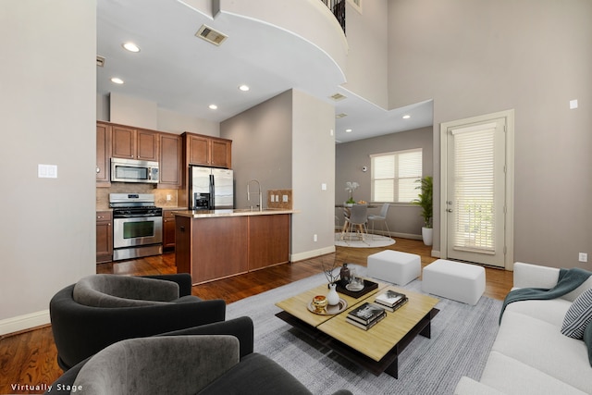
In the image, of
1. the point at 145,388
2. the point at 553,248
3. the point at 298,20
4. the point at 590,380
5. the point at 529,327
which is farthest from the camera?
the point at 553,248

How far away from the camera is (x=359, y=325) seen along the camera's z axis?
1591 mm

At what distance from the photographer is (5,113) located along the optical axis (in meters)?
1.93

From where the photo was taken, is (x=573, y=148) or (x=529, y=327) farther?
(x=573, y=148)

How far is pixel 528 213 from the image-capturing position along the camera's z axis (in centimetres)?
362

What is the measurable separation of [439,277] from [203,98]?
480cm

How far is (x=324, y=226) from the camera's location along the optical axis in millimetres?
4785

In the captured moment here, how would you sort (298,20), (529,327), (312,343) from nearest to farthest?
(529,327) < (312,343) < (298,20)

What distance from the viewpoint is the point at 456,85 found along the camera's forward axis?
427 centimetres

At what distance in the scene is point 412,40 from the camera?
4816 millimetres

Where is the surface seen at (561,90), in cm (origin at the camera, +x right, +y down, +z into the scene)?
(364, -147, 335)

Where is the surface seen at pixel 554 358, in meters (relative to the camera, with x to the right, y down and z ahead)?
(1.22, 0.76, 1.15)

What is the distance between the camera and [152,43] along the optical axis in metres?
2.93

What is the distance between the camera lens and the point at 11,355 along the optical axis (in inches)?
67.5

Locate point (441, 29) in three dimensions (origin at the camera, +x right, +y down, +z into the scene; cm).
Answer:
(265, -306, 443)

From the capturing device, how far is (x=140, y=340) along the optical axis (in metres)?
0.76

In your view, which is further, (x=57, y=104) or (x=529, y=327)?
(x=57, y=104)

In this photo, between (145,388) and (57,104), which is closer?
(145,388)

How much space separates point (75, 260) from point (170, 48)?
261 cm

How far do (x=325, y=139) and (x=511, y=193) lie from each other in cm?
311

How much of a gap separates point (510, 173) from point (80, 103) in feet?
18.1

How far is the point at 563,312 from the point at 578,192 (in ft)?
9.22

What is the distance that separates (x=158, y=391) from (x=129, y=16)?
3267 millimetres
